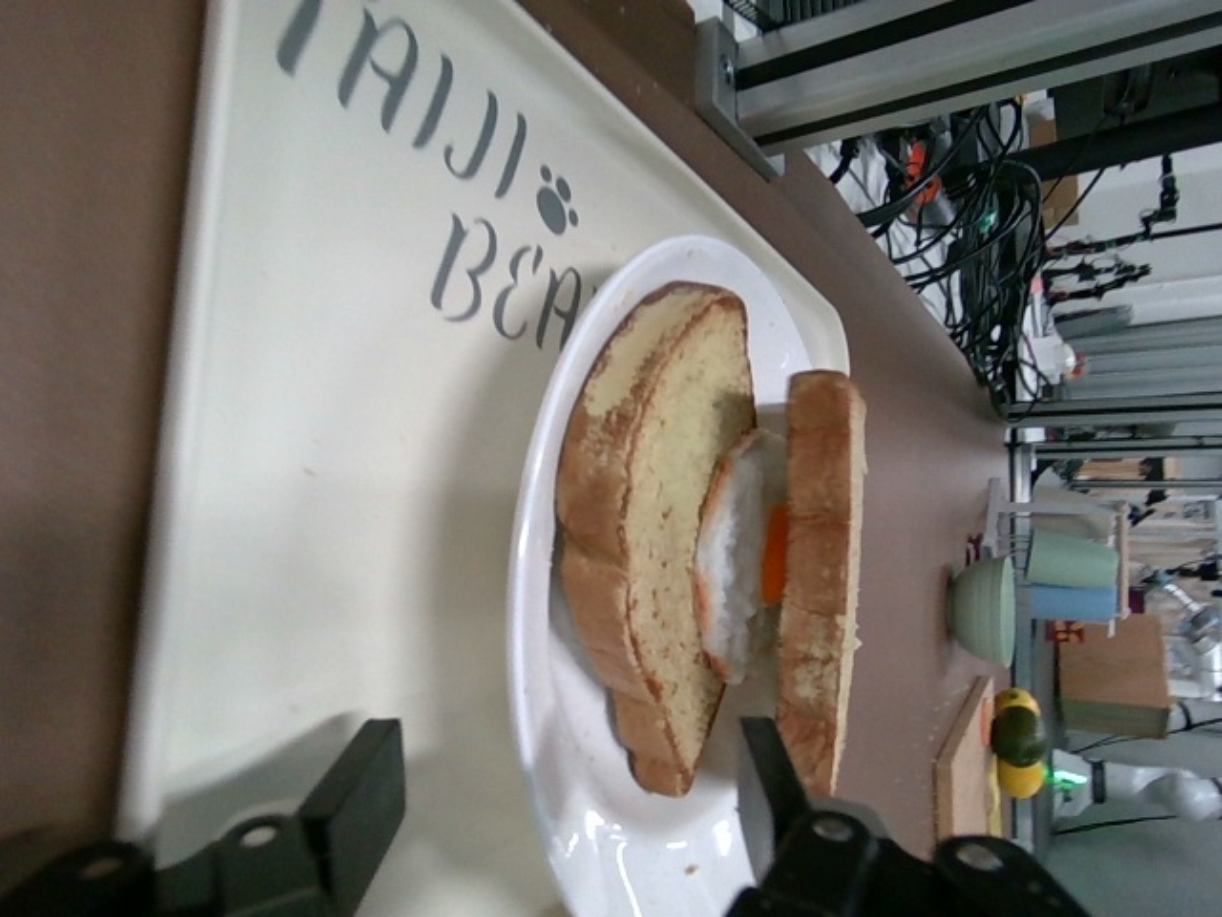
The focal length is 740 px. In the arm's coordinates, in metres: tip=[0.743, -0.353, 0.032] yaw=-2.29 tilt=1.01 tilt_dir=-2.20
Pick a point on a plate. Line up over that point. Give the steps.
Plate: pixel (631, 851)
Where the gripper would land: (546, 741)
Error right in the picture: about 0.044 m
Error up in the picture: about -0.048 m
Picture right, in the arm's axes = (cos(yaw), sin(yaw)) = (cos(-2.29), sin(-2.29)) = (-0.659, -0.752)
Picture up, in the arm's axes = (-sin(yaw), cos(yaw)) = (0.752, -0.659)
Move = error right * picture right + error up * picture up = 0.044 * (-0.659, -0.752) + (-0.048) * (0.752, -0.659) = (-0.065, -0.001) m
Target = tip + move = (0.743, -0.353) + (-0.065, -0.001) = (0.678, -0.354) m
Distance to move = sqrt((-0.065)^2 + (-0.001)^2) = 0.065 m
Already lined up (within 0.02 m)? 0.065 >= 0.02, so no
